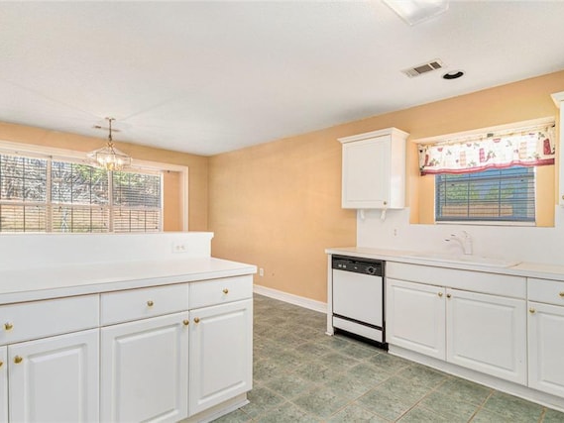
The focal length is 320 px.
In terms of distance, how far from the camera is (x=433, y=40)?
2173 millimetres

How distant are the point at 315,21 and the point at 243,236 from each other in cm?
405

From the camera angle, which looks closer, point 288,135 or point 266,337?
point 266,337

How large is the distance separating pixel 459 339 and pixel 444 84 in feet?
7.07

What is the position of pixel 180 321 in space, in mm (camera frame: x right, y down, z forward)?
(-564, 614, 1816)

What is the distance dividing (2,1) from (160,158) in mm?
3908

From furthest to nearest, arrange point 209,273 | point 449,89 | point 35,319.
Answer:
point 449,89 → point 209,273 → point 35,319

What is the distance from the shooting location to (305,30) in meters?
2.06

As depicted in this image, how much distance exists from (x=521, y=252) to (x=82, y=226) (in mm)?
5572

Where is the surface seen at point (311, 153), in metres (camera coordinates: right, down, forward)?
(0.41, -0.81, 4.50)

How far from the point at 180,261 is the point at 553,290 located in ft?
8.30

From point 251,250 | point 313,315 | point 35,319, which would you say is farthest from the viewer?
point 251,250

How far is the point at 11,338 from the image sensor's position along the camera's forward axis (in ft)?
4.43

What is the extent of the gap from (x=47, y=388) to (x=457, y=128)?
3.59 metres

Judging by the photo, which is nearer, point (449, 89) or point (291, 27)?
point (291, 27)

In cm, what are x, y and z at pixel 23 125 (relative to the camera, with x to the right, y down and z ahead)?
(-341, -114, 429)

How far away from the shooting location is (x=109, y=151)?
3691 millimetres

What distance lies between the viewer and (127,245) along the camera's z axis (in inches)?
87.5

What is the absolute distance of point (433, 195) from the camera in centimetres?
351

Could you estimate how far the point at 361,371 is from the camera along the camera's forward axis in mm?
2639

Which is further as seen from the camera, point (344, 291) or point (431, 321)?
point (344, 291)

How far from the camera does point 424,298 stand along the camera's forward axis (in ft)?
8.98

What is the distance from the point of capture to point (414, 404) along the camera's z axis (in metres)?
2.18
